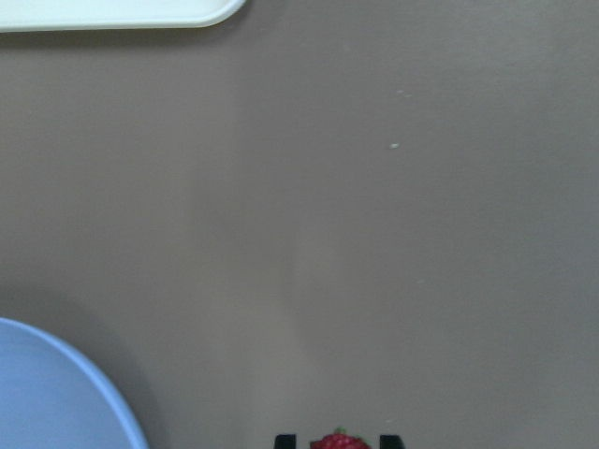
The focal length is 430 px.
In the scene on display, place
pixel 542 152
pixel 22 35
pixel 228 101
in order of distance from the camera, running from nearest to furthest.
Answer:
pixel 542 152 < pixel 228 101 < pixel 22 35

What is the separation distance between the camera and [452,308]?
0.219 meters

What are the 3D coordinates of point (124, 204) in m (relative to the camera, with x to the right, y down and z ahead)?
(-0.108, -0.012, 0.267)

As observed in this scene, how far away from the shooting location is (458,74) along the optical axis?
22.3 centimetres

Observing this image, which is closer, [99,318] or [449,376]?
[449,376]

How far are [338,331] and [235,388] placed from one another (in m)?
0.068

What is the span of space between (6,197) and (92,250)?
77 mm

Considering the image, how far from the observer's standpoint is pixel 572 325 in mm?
206

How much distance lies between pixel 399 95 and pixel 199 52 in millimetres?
121

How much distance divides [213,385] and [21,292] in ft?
0.477

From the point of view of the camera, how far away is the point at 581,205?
20.8 cm

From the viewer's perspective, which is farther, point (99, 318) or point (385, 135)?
point (99, 318)

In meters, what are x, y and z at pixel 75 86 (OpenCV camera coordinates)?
(-0.145, -0.088, 0.279)

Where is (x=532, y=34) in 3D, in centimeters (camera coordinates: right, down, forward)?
(11.6, -9.5, 21.6)

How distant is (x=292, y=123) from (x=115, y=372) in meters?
0.184

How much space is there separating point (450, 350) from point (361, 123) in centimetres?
12.7

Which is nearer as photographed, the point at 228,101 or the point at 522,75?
the point at 522,75

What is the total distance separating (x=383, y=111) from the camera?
0.760 ft

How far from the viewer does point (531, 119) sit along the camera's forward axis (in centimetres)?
21.4

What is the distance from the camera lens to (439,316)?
0.724 feet

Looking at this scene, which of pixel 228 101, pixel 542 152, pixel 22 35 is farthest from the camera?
pixel 22 35

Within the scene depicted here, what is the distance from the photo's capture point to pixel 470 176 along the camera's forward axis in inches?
8.66

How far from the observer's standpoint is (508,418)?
0.211 meters
